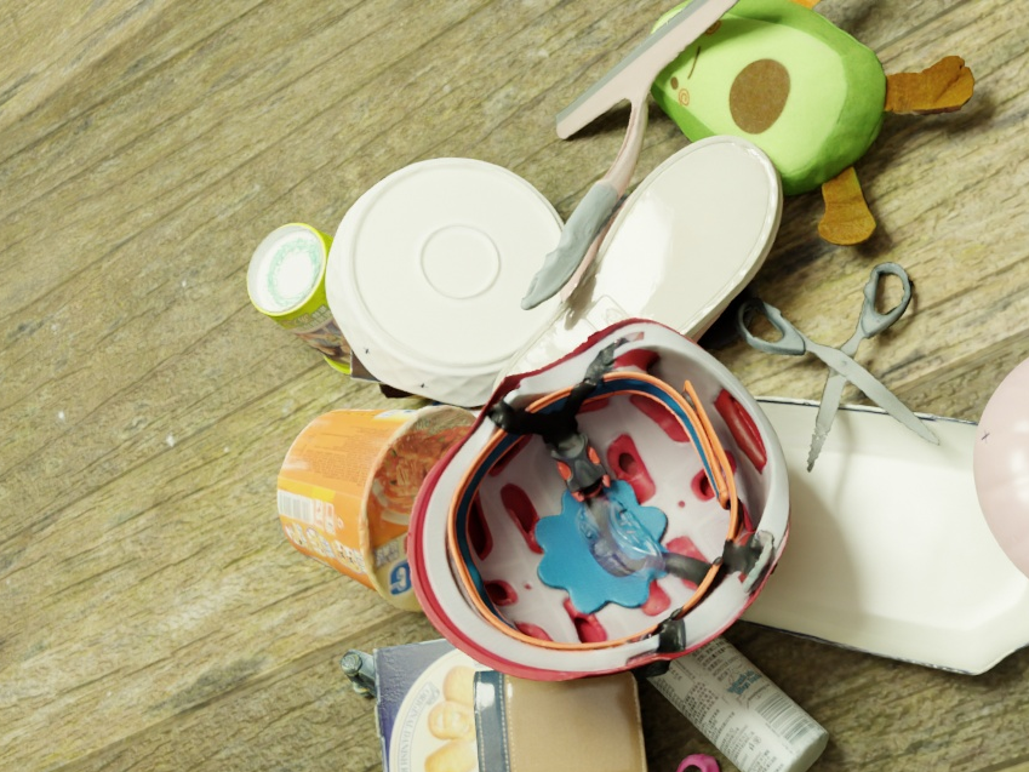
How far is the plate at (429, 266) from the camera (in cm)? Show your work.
Opposite edges: (444, 157), (444, 404)
Actual size ≈ 19.4 cm
Size in the image = 404 − 157 = 247 px
Focal length ≈ 1110 px
Distance from the camera = focal length × actual size ÷ size in the image = 1110 × 19.4 ÷ 247 = 87.2 cm
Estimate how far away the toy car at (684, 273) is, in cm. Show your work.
Opposite edges: (596, 265), (762, 264)
Actual size ≈ 12.7 cm
Size in the image = √((762 − 596)² + (265 − 264)²) = 166 px
Distance from the camera = focal length × actual size ÷ size in the image = 1110 × 12.7 ÷ 166 = 84.9 cm
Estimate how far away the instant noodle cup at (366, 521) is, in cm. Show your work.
Opposite edges: (457, 407), (400, 609)
Actual size ≈ 15.7 cm
Size in the image = √((457 − 400)² + (609 − 407)²) = 210 px
Distance from the camera = focal length × actual size ÷ size in the image = 1110 × 15.7 ÷ 210 = 83.0 cm
